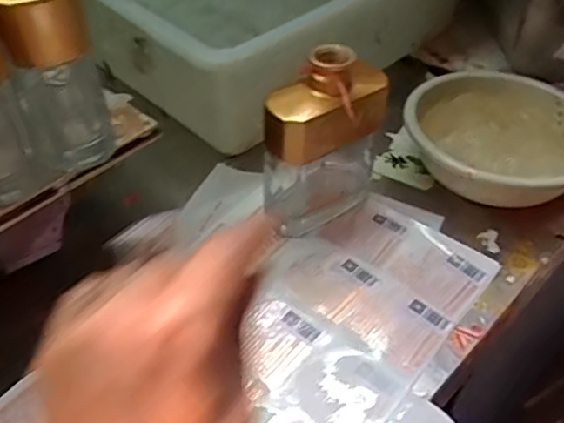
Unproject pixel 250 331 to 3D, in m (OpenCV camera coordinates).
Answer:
(-0.026, 0.098, 0.479)

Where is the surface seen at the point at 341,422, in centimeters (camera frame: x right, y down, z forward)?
(4.4, 15.6, 43.2)

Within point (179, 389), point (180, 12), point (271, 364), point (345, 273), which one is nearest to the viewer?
point (179, 389)

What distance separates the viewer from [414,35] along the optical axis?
2.465 feet

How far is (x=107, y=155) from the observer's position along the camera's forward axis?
449 millimetres

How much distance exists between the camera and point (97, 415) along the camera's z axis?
173 mm

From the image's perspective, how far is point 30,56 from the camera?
0.372 metres

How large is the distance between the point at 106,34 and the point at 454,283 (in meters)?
0.484

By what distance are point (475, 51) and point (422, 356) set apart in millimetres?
448

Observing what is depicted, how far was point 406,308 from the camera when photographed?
0.497 metres

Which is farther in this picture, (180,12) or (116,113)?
(180,12)

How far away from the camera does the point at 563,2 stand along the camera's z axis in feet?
1.932

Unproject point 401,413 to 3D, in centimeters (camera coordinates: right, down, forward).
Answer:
(8.8, 14.8, 42.9)

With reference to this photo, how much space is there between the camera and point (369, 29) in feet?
2.219

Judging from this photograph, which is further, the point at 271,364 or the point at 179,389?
the point at 271,364

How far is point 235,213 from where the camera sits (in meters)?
0.568

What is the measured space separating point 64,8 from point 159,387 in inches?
11.12

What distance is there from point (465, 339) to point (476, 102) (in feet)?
1.007

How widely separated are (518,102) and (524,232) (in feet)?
0.527

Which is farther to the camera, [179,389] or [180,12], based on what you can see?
[180,12]

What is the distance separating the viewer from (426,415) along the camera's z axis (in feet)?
1.416

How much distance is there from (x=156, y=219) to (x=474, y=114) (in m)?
0.549

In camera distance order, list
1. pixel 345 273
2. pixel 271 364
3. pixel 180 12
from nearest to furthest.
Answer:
pixel 271 364
pixel 345 273
pixel 180 12
